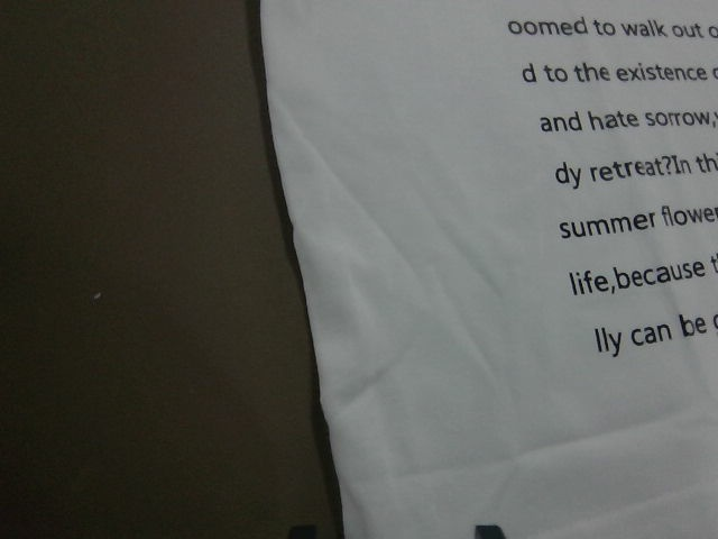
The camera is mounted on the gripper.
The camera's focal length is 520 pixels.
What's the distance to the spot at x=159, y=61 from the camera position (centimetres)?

roughly 18.0 cm

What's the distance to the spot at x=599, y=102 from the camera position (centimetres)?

roughly 22.1 cm

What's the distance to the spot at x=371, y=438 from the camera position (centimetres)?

roughly 16.8 cm

